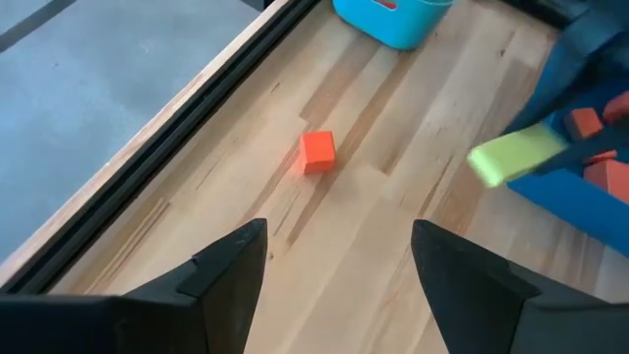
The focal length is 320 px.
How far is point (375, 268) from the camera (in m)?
0.284
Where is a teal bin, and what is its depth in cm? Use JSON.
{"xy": [398, 21], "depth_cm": 33.6}
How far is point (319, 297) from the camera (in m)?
0.270
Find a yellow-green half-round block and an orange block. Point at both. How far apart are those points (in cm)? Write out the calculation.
Yellow-green half-round block: at (503, 158), depth ~ 20.7 cm
Orange block: at (317, 152), depth ~ 28.7 cm
Offset across the image ~ 12.2 cm
Depth offset = 28.7 - 20.7 = 8.0 cm
Total distance = sqrt(offset across the image**2 + depth offset**2) = sqrt(12.2**2 + 8.0**2) = 14.6 cm
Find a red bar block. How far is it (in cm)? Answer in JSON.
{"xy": [584, 124], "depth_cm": 35.0}
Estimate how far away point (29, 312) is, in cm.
3.5
